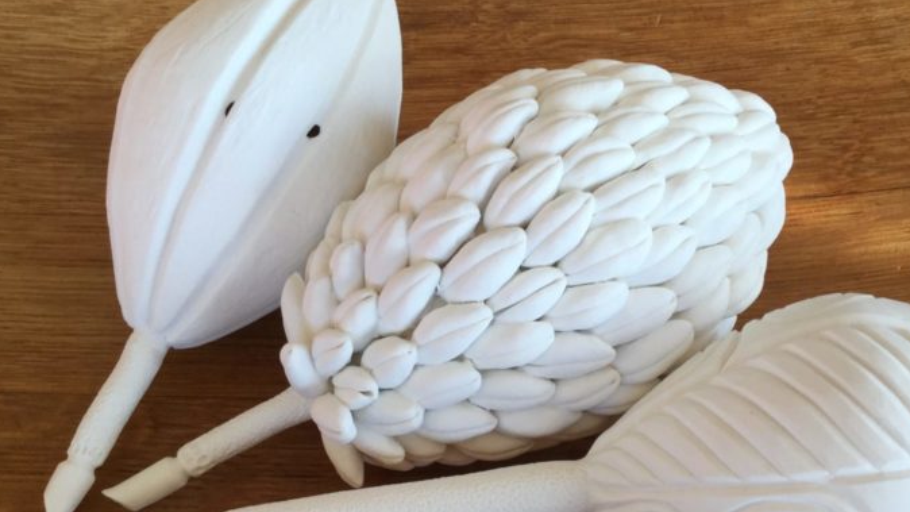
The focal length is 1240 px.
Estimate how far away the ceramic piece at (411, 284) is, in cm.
45.1
